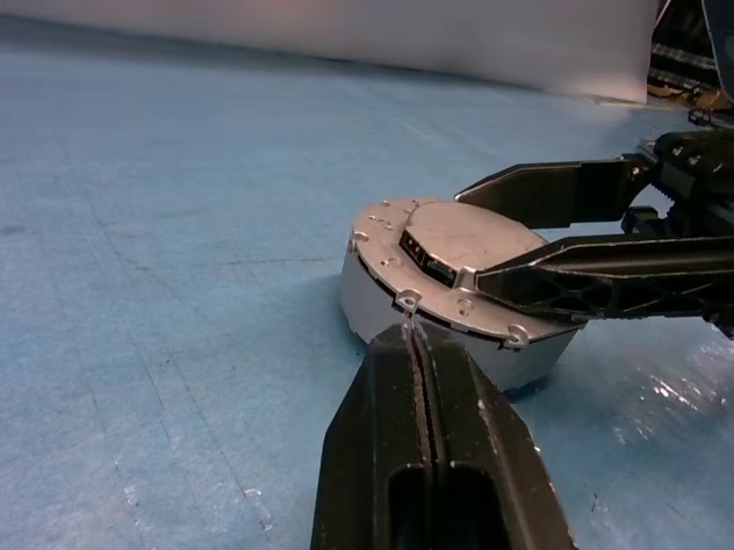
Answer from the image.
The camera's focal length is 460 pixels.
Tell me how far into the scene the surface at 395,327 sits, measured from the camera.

Around 3.7 inches.

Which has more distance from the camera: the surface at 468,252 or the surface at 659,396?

The surface at 659,396.

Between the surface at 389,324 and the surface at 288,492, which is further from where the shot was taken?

The surface at 389,324.

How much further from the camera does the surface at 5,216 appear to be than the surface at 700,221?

Around 1.7 inches.

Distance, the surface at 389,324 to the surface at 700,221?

Around 4.3 inches.

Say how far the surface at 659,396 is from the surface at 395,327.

Around 6.4 inches.

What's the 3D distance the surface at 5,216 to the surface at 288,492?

Around 6.7 inches.

